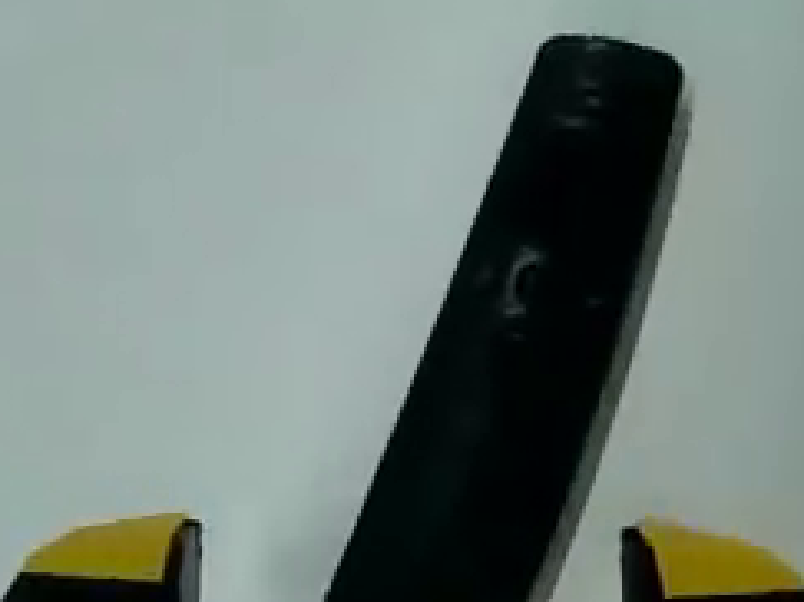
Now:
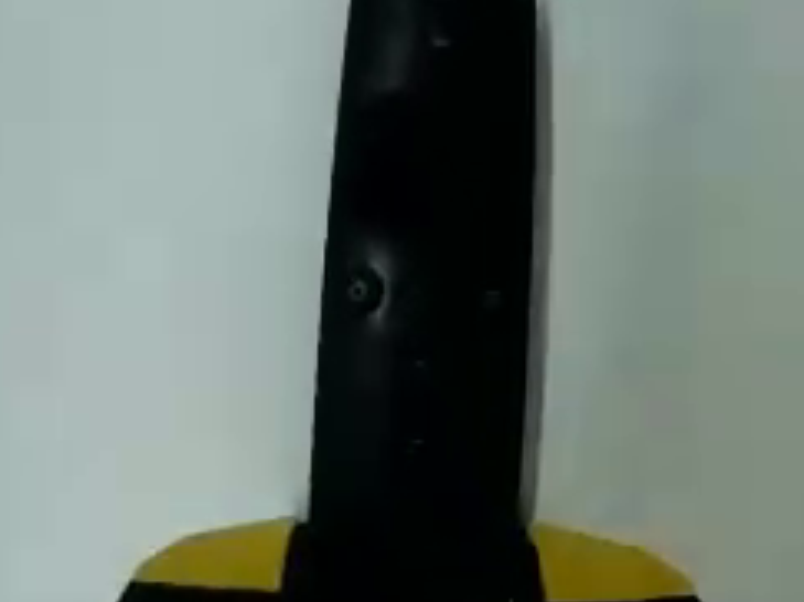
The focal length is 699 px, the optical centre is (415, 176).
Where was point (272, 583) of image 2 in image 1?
on the gripper
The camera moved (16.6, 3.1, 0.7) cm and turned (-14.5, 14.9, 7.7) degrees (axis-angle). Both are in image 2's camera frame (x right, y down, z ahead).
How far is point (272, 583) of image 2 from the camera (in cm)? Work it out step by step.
Same point in image 1: it moves with the camera, so can't triangulate
Estimated depth ≈ 8.4 cm
